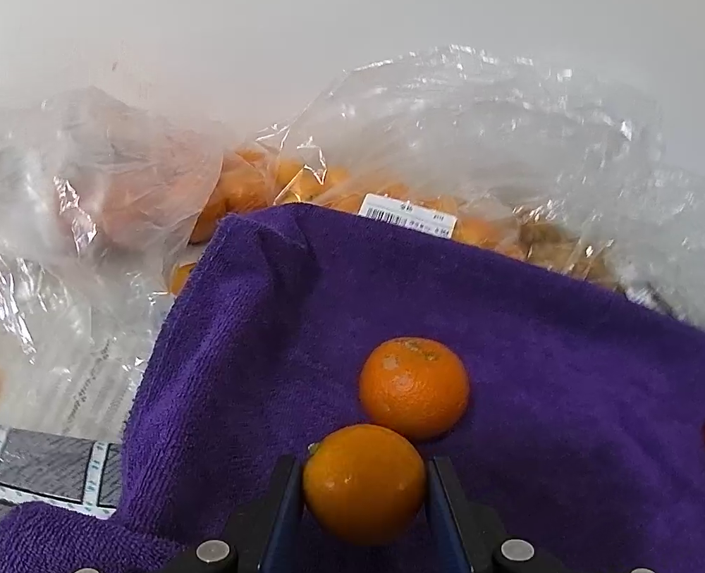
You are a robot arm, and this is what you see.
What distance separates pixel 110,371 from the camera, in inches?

roughly 6.3 in

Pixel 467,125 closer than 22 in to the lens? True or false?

true

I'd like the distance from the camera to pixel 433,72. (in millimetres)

roughly 250 mm

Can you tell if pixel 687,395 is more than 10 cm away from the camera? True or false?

true

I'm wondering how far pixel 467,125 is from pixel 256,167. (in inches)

roughly 5.7 in

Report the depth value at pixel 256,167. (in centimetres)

roughly 26.7 cm

